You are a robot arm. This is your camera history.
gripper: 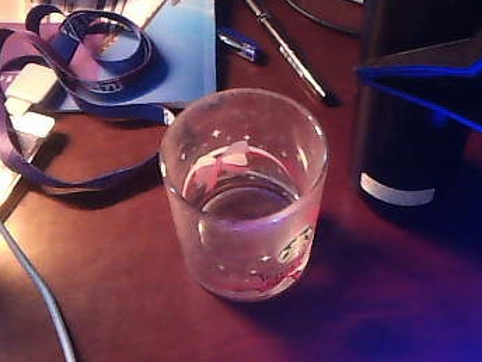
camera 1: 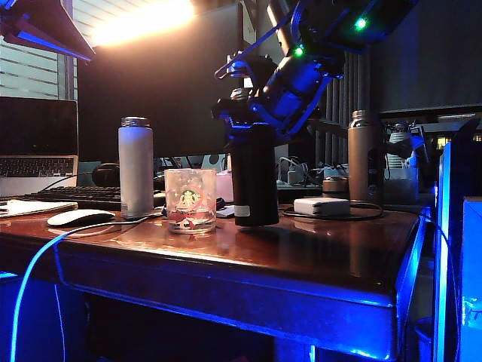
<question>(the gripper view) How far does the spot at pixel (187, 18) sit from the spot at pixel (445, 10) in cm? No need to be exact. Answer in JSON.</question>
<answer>{"value_cm": 24}</answer>
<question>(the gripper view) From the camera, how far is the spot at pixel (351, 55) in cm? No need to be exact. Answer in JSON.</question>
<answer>{"value_cm": 45}</answer>
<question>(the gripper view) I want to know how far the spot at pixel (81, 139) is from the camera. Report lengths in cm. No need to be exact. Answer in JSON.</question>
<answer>{"value_cm": 41}</answer>
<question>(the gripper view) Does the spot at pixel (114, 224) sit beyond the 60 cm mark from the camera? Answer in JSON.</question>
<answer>{"value": false}</answer>
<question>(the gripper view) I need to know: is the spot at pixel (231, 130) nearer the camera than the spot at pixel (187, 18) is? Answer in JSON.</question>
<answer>{"value": true}</answer>
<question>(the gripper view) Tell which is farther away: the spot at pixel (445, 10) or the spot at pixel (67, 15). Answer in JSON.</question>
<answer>{"value": "spot at pixel (67, 15)"}</answer>
